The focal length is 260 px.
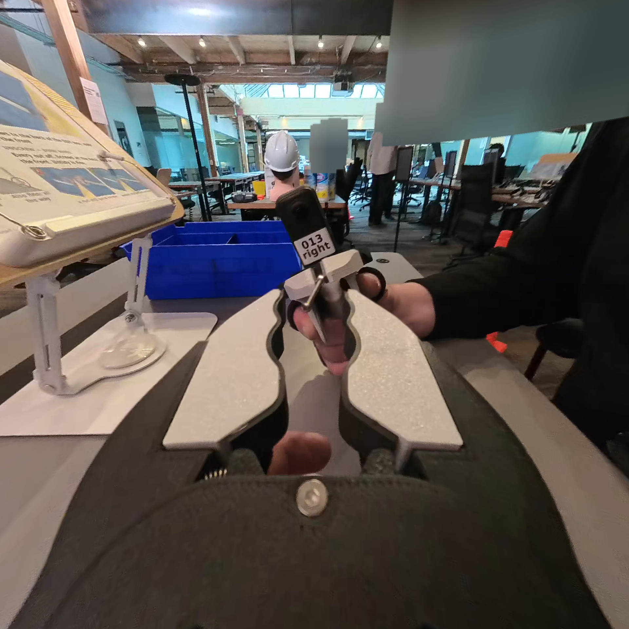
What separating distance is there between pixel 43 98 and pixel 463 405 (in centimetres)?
51.1

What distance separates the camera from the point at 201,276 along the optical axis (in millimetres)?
468

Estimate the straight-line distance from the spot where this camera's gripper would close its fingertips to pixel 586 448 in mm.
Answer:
283

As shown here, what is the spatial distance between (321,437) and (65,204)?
0.966 ft

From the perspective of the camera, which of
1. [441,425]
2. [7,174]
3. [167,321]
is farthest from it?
[167,321]

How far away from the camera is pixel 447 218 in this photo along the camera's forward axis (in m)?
3.882

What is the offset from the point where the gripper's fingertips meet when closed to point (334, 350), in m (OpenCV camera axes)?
(0.019, 0.044, 0.104)

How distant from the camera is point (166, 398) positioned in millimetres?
72

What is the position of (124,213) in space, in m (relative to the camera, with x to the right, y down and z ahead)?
(-0.181, -0.097, 0.251)

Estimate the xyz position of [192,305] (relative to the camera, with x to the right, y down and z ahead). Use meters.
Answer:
(-0.215, -0.015, 0.467)

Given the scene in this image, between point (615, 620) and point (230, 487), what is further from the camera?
point (615, 620)

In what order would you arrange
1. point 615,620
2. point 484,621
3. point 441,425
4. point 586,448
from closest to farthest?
point 484,621 < point 441,425 < point 615,620 < point 586,448

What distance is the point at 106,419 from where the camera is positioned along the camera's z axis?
0.836ft

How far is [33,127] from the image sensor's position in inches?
10.44

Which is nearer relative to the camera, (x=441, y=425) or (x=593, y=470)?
(x=441, y=425)

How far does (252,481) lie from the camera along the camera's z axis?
5.1cm

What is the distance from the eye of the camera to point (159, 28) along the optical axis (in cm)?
322.7

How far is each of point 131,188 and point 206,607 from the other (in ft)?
1.318

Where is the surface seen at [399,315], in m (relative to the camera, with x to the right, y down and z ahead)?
(0.107, 0.001, 0.332)

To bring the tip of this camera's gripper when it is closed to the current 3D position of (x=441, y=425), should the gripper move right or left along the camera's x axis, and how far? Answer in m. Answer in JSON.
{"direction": "right", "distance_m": 0.032}

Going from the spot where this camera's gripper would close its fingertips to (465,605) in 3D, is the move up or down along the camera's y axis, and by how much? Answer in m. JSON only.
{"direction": "down", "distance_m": 0.052}

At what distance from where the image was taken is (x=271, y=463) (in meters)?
0.166

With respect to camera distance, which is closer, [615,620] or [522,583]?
[522,583]

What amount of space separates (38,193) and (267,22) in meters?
4.536

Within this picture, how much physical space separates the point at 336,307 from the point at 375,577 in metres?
0.204

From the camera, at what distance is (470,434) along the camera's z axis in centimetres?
6.4

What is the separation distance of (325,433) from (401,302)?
0.185 m
